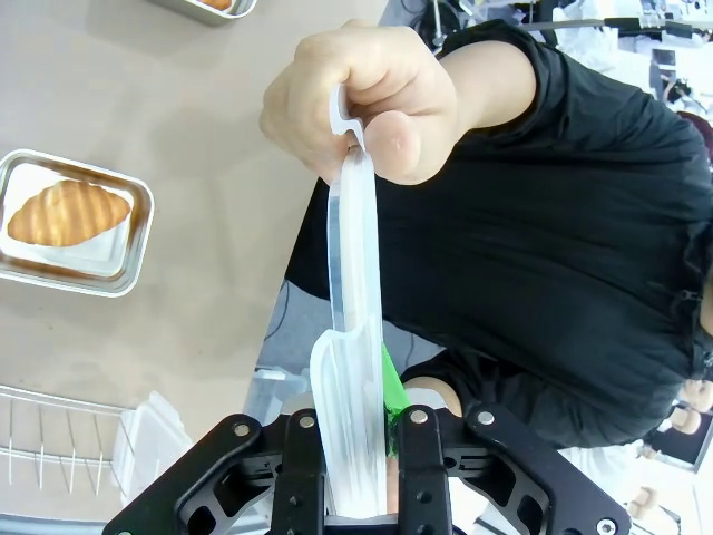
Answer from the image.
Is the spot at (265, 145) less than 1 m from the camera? yes
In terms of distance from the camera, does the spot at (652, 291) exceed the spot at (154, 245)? no
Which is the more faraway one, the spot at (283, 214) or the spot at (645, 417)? the spot at (283, 214)
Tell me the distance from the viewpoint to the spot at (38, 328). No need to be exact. 0.36 m
